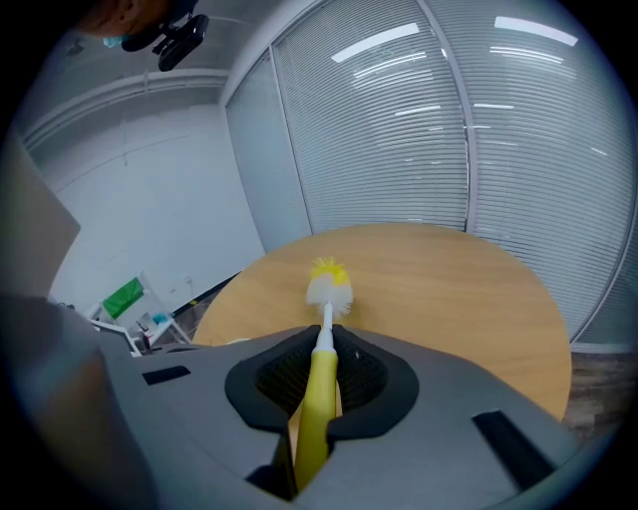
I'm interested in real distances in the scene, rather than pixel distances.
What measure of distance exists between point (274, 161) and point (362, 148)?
0.810 metres

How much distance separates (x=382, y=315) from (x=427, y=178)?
687 mm

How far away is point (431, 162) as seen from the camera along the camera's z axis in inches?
21.60

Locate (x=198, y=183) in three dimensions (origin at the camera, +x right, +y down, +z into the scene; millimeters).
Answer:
(-1521, -834, 1398)

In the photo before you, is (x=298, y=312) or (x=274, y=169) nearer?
(x=298, y=312)

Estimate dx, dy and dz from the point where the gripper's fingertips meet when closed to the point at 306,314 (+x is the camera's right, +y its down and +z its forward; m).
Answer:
(-0.033, 0.075, 0.194)

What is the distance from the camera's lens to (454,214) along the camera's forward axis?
58.2 centimetres

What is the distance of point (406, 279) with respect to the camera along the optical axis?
337 mm

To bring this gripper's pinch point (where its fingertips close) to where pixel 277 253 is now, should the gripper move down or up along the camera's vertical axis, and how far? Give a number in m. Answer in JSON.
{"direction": "up", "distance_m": 0.051}

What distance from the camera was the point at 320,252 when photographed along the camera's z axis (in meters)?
0.579

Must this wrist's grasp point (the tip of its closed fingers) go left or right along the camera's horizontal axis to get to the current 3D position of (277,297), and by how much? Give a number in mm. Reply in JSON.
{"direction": "left", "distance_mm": 117}

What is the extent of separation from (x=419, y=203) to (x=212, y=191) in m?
2.118

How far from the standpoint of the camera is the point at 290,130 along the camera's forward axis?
913 mm

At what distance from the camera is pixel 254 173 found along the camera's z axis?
1414 mm

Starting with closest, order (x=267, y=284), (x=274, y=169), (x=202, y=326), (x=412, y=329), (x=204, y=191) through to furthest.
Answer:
(x=412, y=329), (x=202, y=326), (x=267, y=284), (x=274, y=169), (x=204, y=191)

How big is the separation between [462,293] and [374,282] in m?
0.201

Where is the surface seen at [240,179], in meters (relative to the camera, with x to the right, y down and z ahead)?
(-1.084, -0.939, 1.666)

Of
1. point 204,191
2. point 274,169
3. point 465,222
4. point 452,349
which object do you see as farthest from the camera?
point 204,191

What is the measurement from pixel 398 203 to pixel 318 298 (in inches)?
30.09

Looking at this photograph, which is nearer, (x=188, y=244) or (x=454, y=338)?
(x=454, y=338)

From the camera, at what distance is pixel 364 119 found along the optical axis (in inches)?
24.40

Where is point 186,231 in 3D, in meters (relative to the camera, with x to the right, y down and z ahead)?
(-1.676, -0.261, 1.433)

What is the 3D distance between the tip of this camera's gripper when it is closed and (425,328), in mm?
220

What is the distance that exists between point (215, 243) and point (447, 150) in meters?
2.344

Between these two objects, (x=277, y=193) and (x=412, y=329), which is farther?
(x=277, y=193)

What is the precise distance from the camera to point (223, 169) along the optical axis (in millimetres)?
1538

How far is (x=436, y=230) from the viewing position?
1.874 ft
